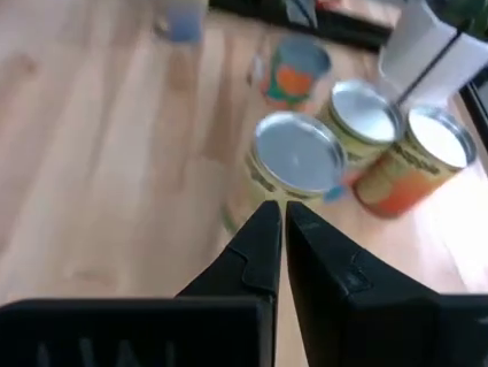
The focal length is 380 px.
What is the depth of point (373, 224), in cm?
36.5
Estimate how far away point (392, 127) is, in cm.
30.7
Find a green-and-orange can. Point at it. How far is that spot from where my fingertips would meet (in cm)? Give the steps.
Where the fingertips would meet: pixel (289, 222), depth ≈ 10.9 cm
Green-and-orange can: pixel (300, 63), depth ≈ 38.5 cm
Ahead = object depth - fingertip depth = 38.5 - 10.9 = 27.6 cm
Right of the fingertips ≈ 3.8 cm
Down from the fingertips ≈ -11.5 cm
Total distance = √(ahead² + right² + down²) = √(27.6² + 3.8² + (-11.5)²) = 30.1 cm
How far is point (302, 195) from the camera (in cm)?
24.3
